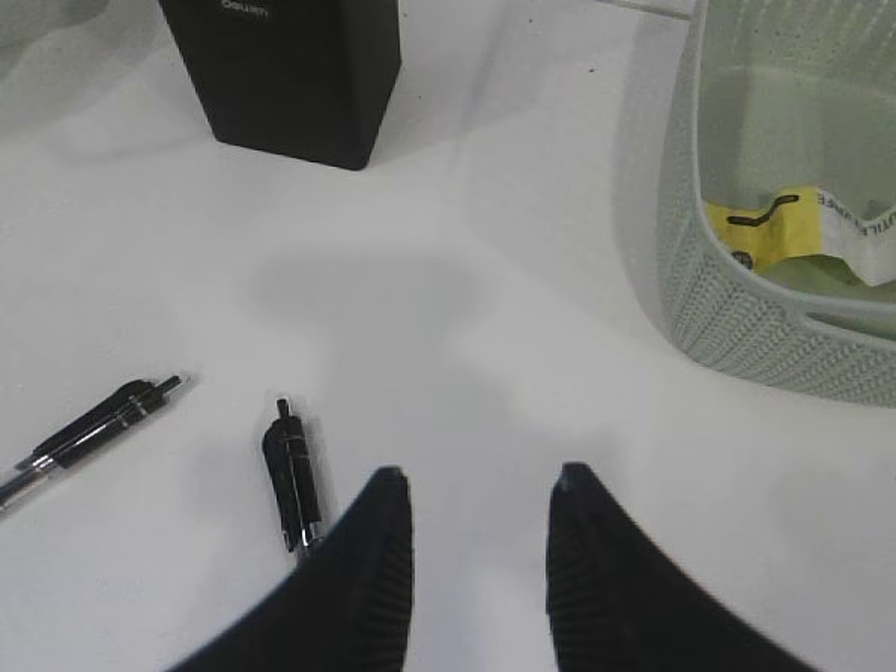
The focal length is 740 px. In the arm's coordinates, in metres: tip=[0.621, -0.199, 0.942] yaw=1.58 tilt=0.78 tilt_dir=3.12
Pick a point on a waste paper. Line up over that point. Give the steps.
Waste paper: pixel (820, 226)
Going straight down, the gripper lands at: (458, 551)
Offset right in the picture ≈ 0.150 m
Offset up in the picture ≈ 0.127 m
Picture right, in the arm's axes = (cos(yaw), sin(yaw)) = (cos(1.58), sin(1.58)) = (-0.009, 1.000)
Picture up, in the arm's axes = (-sin(yaw), cos(yaw)) = (-1.000, -0.009)
Move = offset right · picture right + offset up · picture up = 0.150 · (-0.009, 1.000) + 0.127 · (-1.000, -0.009) = (-0.128, 0.149) m
New position = tip + move = (0.621, -0.199) + (-0.128, 0.149) = (0.493, -0.050) m
Distance to move = √((-0.128)² + 0.149²) = 0.196 m
Lined up already (within 0.02 m)? 0.196 ≥ 0.02, so no
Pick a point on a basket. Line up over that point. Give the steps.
Basket: pixel (782, 340)
Going straight down, the gripper lands at: (458, 551)
Offset right in the picture ≈ 0.109 m
Offset up in the picture ≈ 0.063 m
Picture right, in the arm's axes = (cos(yaw), sin(yaw)) = (cos(1.58), sin(1.58)) = (-0.009, 1.000)
Picture up, in the arm's axes = (-sin(yaw), cos(yaw)) = (-1.000, -0.009)
Move = offset right · picture right + offset up · picture up = 0.109 · (-0.009, 1.000) + 0.063 · (-1.000, -0.009) = (-0.064, 0.108) m
New position = tip + move = (0.621, -0.199) + (-0.064, 0.108) = (0.557, -0.091) m
Distance to move = √((-0.064)² + 0.108²) = 0.126 m
Lined up already (within 0.02 m)? 0.126 ≥ 0.02, so no
